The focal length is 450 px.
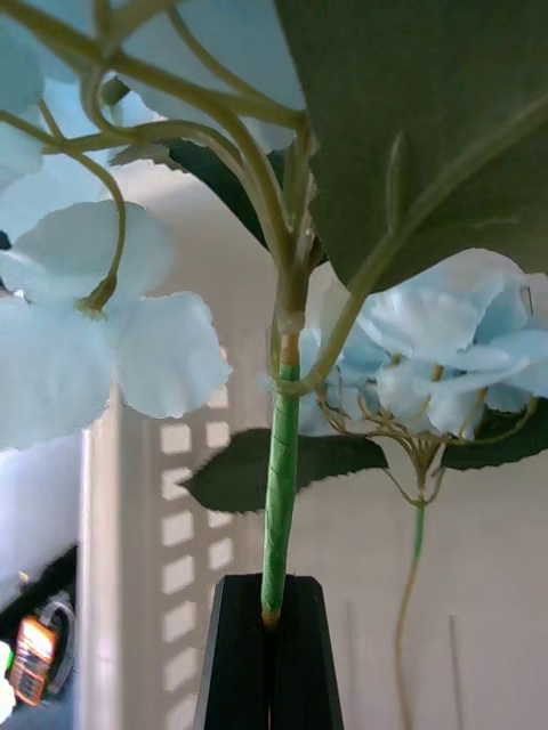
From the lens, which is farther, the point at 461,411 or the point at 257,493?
the point at 257,493

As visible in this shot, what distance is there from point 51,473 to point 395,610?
0.312 meters

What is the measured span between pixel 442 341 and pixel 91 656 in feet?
0.765

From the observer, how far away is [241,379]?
31.5 cm

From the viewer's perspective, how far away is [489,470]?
24.4 centimetres

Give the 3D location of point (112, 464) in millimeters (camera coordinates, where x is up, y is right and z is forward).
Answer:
(-51, -82, 230)

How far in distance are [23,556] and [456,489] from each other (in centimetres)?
38.7

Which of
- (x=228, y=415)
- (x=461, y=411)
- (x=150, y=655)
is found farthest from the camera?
(x=228, y=415)

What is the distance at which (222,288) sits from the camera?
305mm

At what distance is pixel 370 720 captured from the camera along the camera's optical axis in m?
0.260

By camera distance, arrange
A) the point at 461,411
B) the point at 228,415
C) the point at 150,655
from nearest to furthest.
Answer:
the point at 461,411
the point at 150,655
the point at 228,415

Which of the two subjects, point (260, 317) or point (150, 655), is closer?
point (150, 655)

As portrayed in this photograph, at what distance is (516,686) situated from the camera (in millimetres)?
230

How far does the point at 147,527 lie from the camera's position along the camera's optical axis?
241 mm

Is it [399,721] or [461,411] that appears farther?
[399,721]

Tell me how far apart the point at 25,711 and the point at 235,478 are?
0.342 m

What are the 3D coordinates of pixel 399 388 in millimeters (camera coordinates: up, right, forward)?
(-11, 58, 203)

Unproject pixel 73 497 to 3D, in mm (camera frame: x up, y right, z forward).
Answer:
(-117, -174, 391)

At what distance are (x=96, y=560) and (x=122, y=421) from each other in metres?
0.074

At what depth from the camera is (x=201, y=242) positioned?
27.0 cm

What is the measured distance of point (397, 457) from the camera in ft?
0.868

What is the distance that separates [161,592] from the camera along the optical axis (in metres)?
0.244

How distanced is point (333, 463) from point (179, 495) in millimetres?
95
